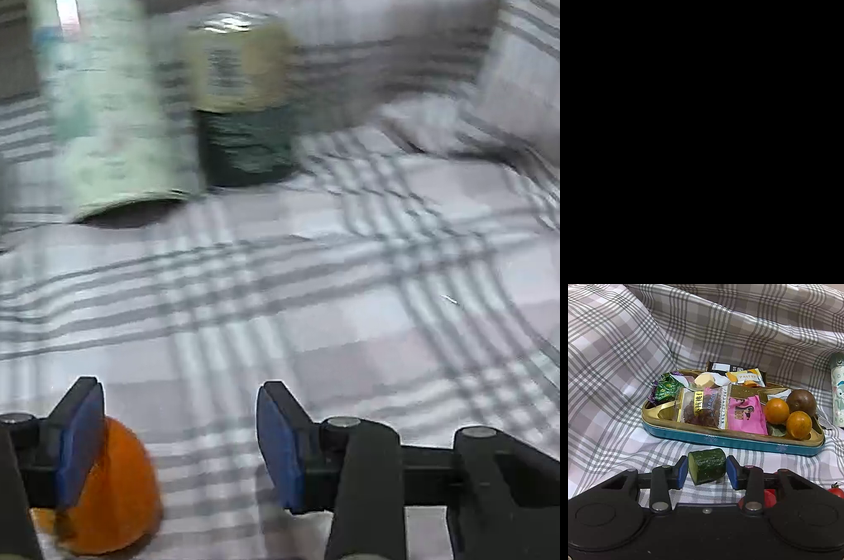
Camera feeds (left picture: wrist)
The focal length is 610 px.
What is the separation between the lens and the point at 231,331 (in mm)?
249

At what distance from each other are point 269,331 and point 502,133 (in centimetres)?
17.7

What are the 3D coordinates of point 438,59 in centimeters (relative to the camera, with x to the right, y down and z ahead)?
(9.7, -12.8, 34.4)

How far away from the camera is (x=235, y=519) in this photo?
0.599 ft

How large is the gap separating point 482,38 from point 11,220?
0.286 meters

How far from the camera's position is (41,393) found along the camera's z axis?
22.4 centimetres

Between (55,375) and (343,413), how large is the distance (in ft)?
0.369

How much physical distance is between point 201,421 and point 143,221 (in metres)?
0.134

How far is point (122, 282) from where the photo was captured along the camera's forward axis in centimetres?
27.4

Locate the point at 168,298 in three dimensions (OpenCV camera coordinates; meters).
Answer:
(-0.048, 0.008, 0.265)

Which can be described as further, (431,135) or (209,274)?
(431,135)

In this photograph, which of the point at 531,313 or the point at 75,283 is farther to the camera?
the point at 75,283

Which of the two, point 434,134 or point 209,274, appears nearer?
point 209,274

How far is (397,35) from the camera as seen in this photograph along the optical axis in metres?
0.336

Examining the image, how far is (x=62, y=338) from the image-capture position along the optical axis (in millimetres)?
248

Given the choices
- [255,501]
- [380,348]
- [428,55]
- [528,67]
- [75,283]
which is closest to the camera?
[255,501]

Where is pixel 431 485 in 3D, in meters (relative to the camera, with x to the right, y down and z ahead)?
(0.025, 0.032, 0.093)

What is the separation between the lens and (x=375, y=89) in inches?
14.41

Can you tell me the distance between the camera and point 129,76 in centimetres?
30.6

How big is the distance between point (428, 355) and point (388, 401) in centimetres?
2.8

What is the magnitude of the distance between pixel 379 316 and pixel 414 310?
0.015 m

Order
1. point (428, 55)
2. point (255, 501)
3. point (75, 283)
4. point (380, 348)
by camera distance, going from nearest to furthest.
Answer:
point (255, 501)
point (380, 348)
point (75, 283)
point (428, 55)

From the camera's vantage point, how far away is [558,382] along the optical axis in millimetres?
214
